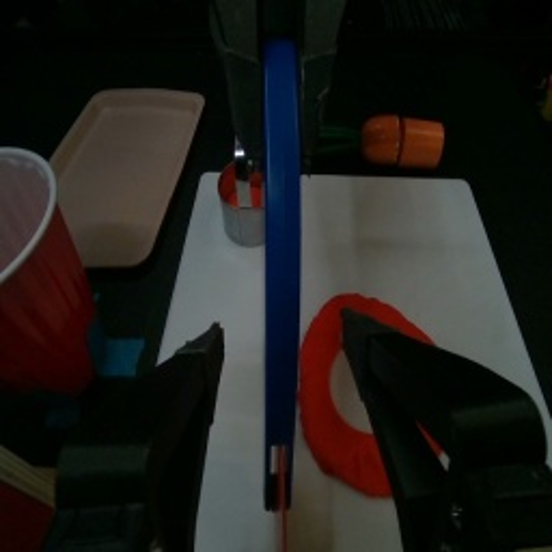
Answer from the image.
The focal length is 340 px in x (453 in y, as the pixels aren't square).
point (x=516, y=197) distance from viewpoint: 331 mm
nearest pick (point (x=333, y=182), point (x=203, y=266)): Point (x=203, y=266)
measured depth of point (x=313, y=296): 279 mm
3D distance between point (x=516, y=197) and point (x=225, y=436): 323 mm
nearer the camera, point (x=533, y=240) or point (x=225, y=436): Point (x=225, y=436)
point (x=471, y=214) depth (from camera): 316 mm
